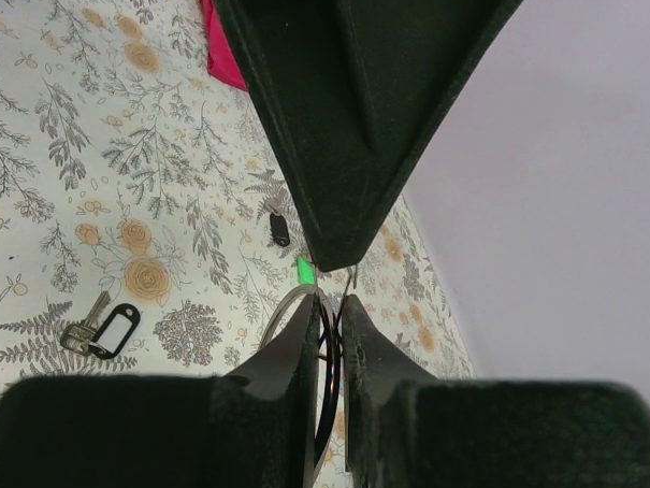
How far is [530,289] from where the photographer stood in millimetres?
672

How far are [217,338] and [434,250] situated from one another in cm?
50.4

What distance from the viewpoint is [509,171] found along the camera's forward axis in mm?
688

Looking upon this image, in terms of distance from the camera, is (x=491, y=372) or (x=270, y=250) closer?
(x=270, y=250)

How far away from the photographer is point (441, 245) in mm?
773

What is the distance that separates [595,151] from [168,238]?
600 millimetres

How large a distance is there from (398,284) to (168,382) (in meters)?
0.622

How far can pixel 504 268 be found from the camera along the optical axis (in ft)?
2.292

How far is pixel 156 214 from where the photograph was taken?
0.392 meters

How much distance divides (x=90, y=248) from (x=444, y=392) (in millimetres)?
360

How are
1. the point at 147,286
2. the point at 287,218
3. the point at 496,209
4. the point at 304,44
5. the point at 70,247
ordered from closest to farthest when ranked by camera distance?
the point at 304,44
the point at 70,247
the point at 147,286
the point at 287,218
the point at 496,209

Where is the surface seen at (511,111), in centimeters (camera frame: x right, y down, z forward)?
(30.7, -21.8, 68.3)

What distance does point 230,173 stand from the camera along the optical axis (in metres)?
0.483

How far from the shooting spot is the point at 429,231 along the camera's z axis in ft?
2.583

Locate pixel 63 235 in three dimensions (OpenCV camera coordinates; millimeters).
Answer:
(-201, -6, 326)

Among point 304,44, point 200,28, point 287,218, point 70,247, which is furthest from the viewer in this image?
point 200,28

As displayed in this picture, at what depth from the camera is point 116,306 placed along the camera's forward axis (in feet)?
1.081

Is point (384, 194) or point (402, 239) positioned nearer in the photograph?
point (384, 194)

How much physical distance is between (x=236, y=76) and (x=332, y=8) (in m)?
0.507

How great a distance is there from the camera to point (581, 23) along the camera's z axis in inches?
24.20

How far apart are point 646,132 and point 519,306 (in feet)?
1.013

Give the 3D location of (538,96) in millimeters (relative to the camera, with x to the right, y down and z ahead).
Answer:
(338, -234, 656)
